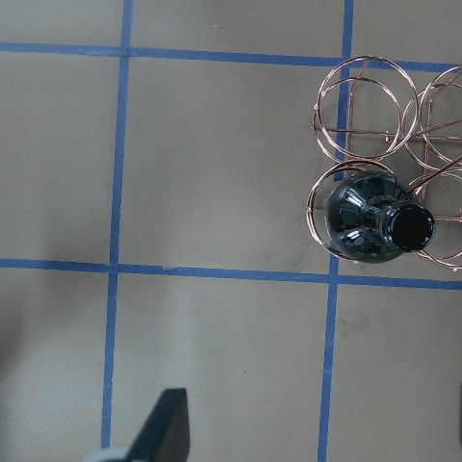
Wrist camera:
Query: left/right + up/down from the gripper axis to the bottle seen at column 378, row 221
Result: 4.0 centimeters right, then 5.5 centimeters up
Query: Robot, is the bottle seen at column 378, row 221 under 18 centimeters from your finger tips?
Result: Yep
